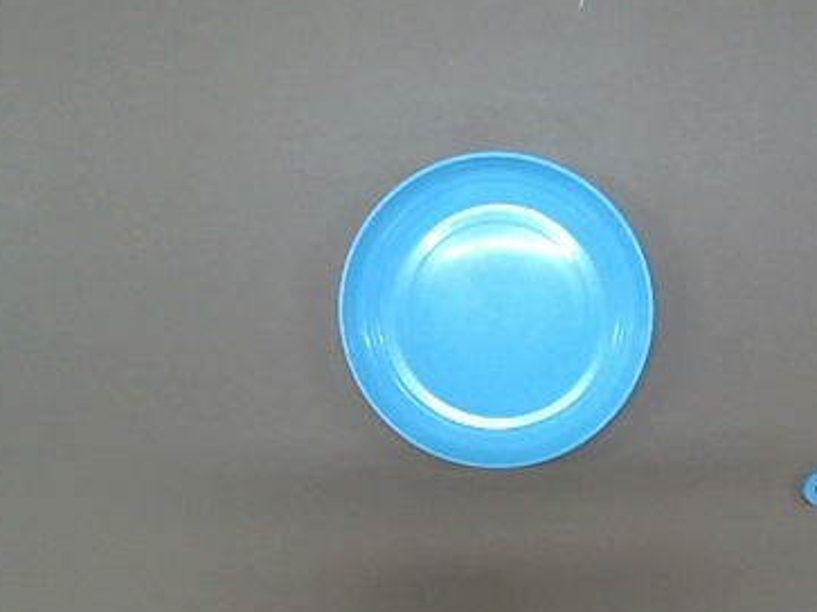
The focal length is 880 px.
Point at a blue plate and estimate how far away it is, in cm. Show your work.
Pixel: (498, 309)
Endpoints: (496, 151), (496, 469)
Apparent size = 469 - 151 = 318 px
Real size ≈ 20.0 cm
Distance from the camera = focal length × real size / apparent size = 880 × 20.0 / 318 = 55.3 cm
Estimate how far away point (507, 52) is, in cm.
54.7
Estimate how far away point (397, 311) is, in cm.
56.4
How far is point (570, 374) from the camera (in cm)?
57.3
